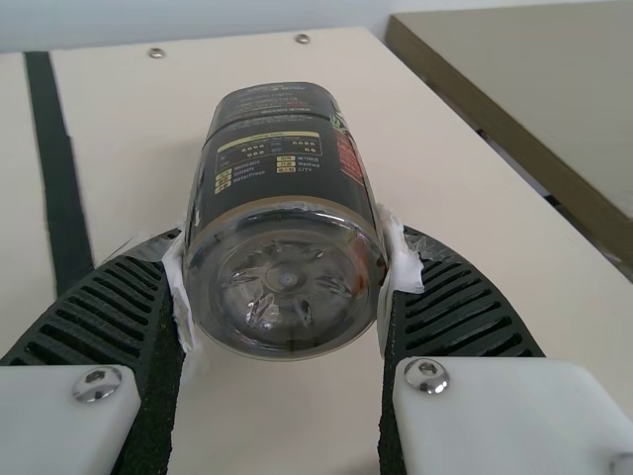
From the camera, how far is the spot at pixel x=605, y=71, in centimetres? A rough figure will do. The camera is 43 cm from the spot at pixel x=605, y=71.
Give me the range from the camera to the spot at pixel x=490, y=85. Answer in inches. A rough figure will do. 15 in, roughly.
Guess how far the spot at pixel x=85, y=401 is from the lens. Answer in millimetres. The camera is 60 mm from the spot at pixel x=85, y=401.
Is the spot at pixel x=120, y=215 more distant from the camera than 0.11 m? Yes.
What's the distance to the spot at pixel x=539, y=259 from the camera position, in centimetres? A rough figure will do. Approximately 24 cm.
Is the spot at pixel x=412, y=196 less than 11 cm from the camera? No.
